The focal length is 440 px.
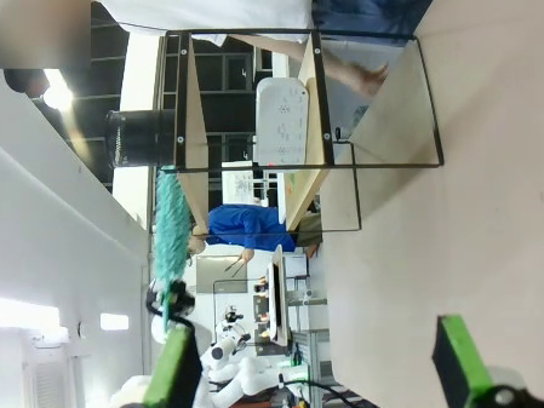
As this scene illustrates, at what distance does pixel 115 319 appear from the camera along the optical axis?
4.39 m

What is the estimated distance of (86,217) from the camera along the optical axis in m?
3.77

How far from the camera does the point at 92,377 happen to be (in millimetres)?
3539

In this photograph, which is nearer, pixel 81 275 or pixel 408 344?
pixel 408 344

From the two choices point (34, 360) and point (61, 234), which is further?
point (61, 234)

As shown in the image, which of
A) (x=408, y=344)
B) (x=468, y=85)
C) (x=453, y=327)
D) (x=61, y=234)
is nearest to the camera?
(x=453, y=327)

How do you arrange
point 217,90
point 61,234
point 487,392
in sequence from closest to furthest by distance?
1. point 487,392
2. point 61,234
3. point 217,90

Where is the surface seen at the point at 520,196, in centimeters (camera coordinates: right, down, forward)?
(23.8, -0.8, 37.2)

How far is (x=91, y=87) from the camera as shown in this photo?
5540mm

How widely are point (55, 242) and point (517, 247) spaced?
3.37m

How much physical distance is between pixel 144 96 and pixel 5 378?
4194 millimetres

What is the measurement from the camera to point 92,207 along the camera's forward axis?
12.944 feet

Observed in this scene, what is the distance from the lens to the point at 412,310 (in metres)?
0.64

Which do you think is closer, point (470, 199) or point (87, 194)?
point (470, 199)

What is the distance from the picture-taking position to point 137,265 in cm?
545.7

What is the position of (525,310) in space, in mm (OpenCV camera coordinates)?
(242, 102, 361)

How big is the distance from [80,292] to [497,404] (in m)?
3.91

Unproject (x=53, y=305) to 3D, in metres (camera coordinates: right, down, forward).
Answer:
(-1.660, 0.761, 2.971)

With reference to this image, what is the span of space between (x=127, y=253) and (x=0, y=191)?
2.80 meters

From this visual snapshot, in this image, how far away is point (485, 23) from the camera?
16.04 inches

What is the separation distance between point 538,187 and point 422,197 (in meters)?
0.27

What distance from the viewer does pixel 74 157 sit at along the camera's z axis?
3.51 metres

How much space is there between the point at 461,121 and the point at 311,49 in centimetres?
22.0
